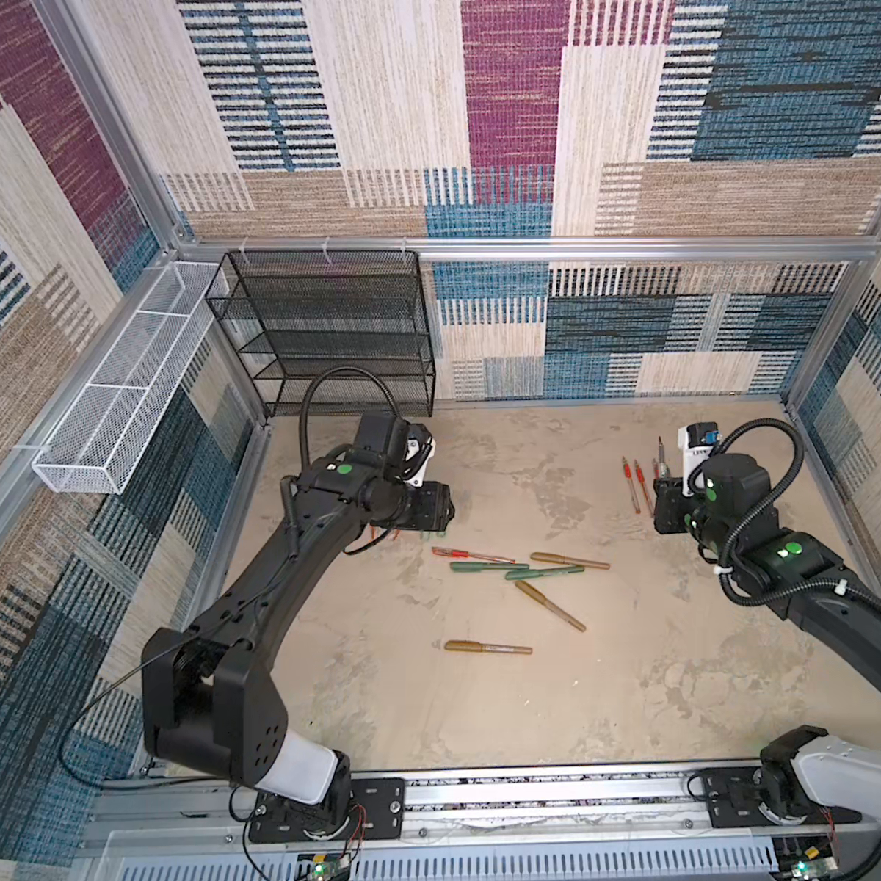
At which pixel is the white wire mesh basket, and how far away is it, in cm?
(89, 448), 71.0 cm
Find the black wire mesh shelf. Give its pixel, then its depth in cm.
(317, 332), 111.7 cm
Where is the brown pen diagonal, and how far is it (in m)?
(544, 600), 0.928 m
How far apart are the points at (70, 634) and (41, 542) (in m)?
0.134
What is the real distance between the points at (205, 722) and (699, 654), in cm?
70.2
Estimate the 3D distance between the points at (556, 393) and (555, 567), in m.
0.438
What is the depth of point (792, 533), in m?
0.602
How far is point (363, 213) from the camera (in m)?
0.924
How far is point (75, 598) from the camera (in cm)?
74.0
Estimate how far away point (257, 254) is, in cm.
93.2
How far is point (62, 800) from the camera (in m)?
0.710
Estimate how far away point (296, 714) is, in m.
0.833
